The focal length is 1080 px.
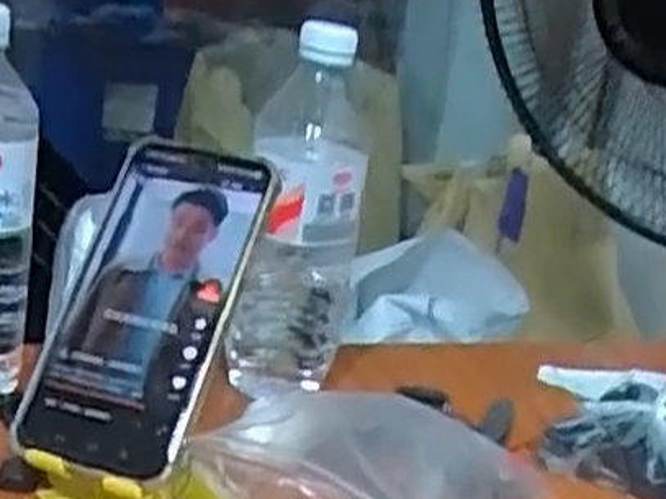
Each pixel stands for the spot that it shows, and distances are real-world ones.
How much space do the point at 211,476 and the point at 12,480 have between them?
0.096m

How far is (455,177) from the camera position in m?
1.660

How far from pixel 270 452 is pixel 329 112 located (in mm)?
243

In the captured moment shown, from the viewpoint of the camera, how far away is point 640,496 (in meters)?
0.619

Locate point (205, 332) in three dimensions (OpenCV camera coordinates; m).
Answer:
(-0.060, 0.039, 0.518)

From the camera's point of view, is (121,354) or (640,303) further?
(640,303)

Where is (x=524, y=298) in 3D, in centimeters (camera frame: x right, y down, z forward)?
(26.5, 6.8, 148.6)

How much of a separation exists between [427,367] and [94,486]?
33.8 centimetres

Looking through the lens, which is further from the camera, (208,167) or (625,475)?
(625,475)

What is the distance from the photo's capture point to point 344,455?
0.542 m

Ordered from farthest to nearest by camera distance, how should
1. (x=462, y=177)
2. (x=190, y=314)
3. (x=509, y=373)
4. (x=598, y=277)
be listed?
(x=462, y=177)
(x=598, y=277)
(x=509, y=373)
(x=190, y=314)

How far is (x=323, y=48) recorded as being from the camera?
0.623 m

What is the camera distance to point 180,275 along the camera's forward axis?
1.746 feet

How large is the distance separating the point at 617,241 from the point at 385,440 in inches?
39.45

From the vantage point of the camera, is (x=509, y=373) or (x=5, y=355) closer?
(x=5, y=355)

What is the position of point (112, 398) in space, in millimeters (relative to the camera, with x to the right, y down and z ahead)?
(-100, 68, 505)

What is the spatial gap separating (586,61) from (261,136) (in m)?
0.612

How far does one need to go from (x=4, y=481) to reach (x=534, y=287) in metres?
1.091

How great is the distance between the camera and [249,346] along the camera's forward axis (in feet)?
2.146

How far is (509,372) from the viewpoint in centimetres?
80.8

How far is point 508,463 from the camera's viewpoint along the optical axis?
0.600m

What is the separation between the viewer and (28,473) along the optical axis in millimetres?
527

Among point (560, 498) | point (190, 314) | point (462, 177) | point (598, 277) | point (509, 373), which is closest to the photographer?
point (190, 314)
